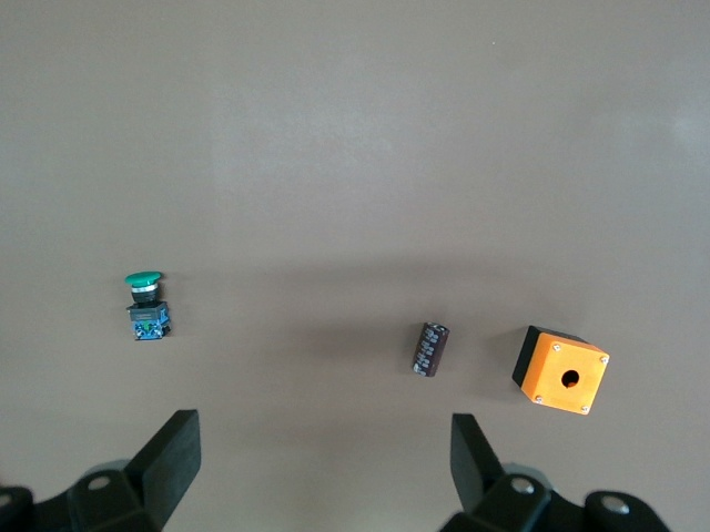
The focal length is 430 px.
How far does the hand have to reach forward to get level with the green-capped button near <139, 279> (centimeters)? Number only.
33.2
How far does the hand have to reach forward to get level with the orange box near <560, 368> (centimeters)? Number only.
31.5
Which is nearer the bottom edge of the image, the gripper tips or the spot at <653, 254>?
the gripper tips
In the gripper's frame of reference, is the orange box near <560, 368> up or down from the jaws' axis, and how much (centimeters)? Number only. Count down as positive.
9.3
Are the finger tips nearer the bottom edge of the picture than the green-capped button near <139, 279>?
yes
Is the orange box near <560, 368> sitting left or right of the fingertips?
right
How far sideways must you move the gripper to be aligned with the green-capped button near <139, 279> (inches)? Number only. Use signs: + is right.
-9.3
